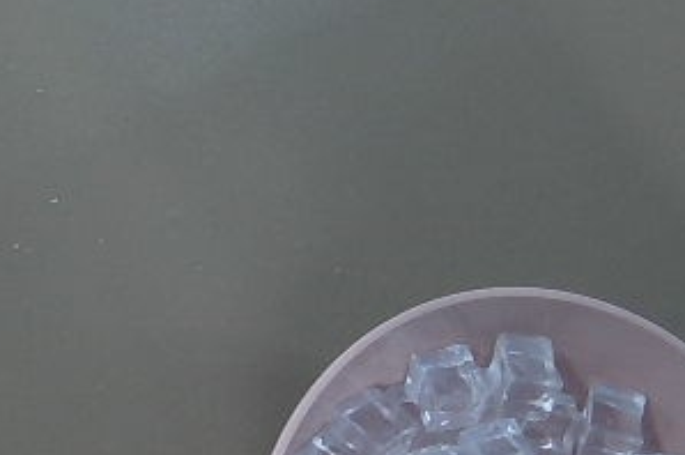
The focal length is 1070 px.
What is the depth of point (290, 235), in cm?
45.3
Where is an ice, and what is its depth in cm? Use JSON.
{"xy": [449, 389], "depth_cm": 38.1}
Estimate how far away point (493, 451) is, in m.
0.384
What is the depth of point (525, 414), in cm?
38.5
